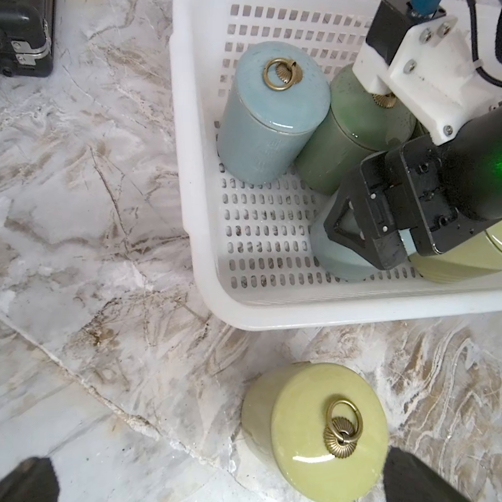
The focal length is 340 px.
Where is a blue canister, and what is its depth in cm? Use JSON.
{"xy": [279, 99], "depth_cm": 25.6}
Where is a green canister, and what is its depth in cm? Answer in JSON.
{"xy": [367, 125], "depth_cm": 27.2}
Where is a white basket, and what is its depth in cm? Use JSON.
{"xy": [265, 286], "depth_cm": 31.8}
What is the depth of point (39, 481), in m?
0.086
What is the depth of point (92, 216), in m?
0.309
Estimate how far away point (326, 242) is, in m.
0.304
